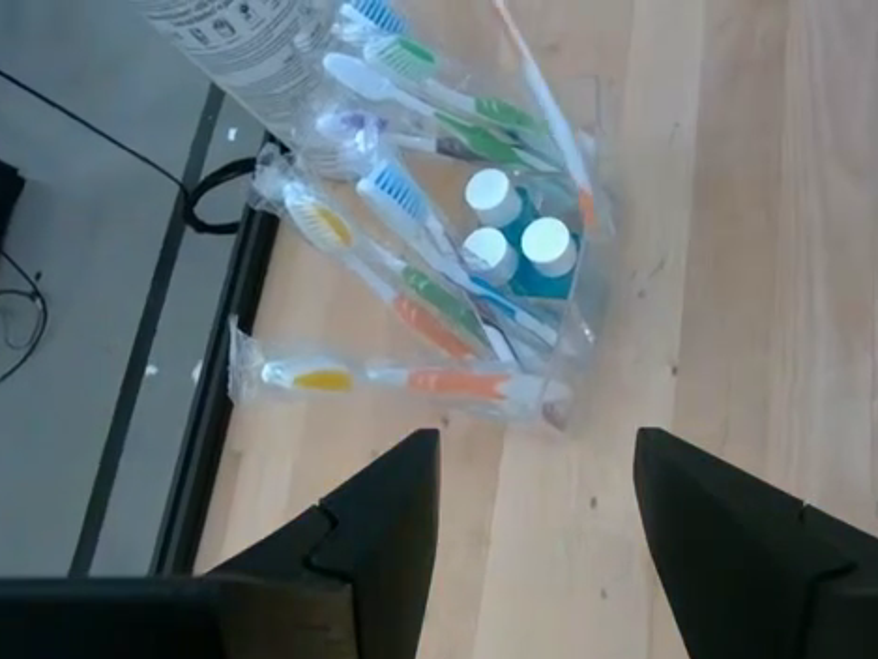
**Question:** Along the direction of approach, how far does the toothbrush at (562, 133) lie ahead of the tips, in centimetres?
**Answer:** 24.9

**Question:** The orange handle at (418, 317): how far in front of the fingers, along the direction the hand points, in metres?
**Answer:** 0.172

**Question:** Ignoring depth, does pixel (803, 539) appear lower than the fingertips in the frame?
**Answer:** yes

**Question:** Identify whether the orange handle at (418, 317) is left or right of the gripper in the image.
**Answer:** left

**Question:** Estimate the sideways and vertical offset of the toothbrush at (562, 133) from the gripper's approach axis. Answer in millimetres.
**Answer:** 34 to the right; 50 up

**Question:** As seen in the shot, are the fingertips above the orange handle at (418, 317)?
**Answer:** no

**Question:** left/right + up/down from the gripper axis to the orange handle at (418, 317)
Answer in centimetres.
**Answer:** 3.9 to the left; 3.0 down

